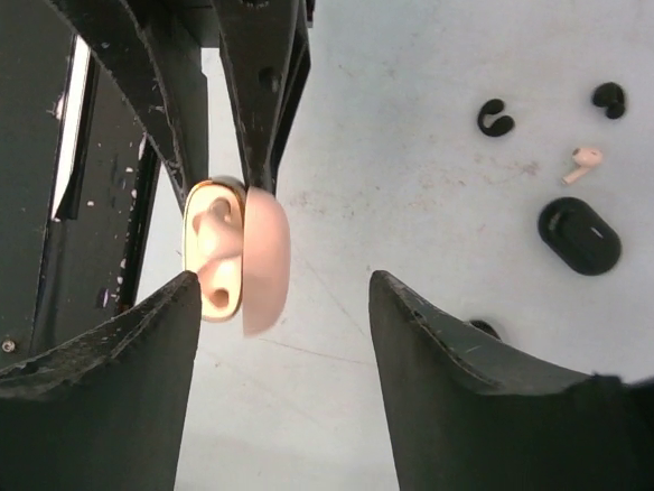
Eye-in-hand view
Give the horizontal offset in the image from the fingertips to the whitish earbud seen at (586, 155). I need it in cm. -> 21.9 cm right, roughly.
How much farther forward along the tool axis is the whitish earbud seen at (586, 155) than the fingertips in cm? -> 17.6 cm in the pointing direction.
